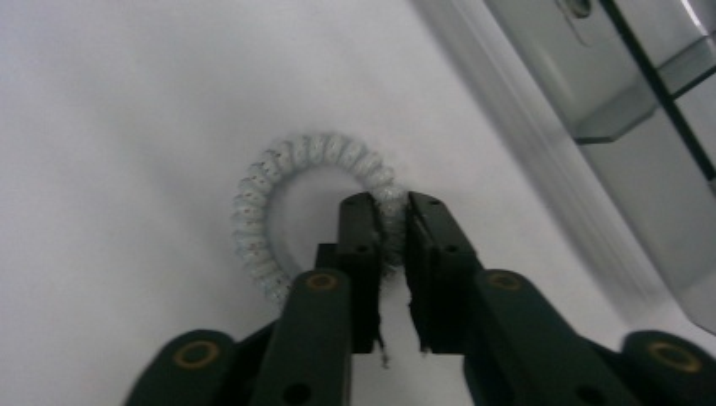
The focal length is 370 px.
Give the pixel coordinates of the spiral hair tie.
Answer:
[279, 195]

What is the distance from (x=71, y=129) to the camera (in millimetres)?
109

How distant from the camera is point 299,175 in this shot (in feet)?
0.339

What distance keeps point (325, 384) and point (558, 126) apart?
98mm

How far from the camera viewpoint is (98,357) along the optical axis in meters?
0.118

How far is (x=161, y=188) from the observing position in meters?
0.111

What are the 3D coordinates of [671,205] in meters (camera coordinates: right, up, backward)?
(0.094, -0.001, -0.109)

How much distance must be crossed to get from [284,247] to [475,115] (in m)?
0.068

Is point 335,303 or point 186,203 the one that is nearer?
point 335,303

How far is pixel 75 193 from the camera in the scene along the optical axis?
0.365ft

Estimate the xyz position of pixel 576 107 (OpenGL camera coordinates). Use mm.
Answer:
(62, 27, -103)

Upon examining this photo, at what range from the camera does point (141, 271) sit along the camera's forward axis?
0.114 m

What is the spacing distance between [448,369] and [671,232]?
0.080m

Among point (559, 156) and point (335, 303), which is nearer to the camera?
point (335, 303)

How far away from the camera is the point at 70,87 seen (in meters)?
0.107

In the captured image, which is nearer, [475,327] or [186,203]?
[475,327]

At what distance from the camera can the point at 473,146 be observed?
0.356 ft

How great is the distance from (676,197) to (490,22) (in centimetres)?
7.6
